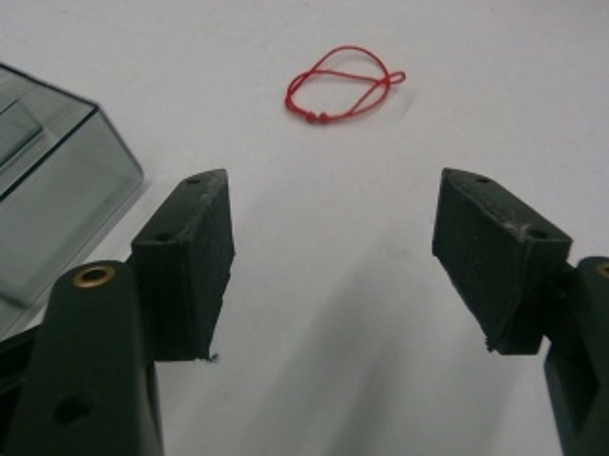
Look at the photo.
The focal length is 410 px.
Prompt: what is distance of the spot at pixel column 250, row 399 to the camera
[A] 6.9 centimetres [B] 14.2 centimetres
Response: [B]

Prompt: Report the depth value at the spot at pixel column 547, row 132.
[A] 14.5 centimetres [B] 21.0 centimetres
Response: [B]

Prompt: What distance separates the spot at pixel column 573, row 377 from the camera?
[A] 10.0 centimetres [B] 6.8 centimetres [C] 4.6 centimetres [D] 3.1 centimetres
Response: [B]

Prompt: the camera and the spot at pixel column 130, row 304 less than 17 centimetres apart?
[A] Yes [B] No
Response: [A]

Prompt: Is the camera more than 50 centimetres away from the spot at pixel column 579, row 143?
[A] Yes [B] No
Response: [B]

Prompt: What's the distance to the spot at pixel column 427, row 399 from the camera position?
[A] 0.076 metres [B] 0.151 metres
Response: [B]

